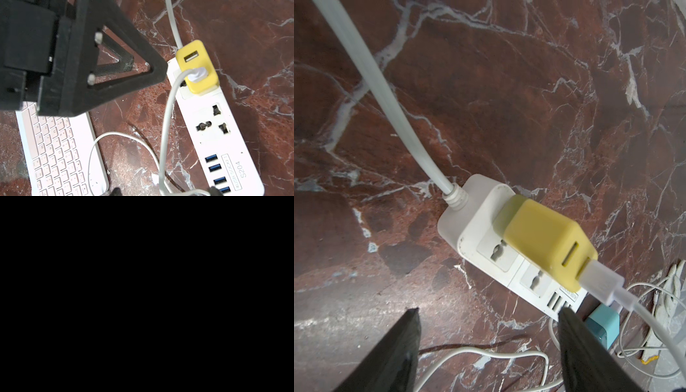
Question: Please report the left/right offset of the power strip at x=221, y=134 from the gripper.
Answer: 58 millimeters right to line up with the power strip at x=221, y=134.

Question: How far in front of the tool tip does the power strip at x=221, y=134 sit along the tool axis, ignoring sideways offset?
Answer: Looks like 80 millimeters.

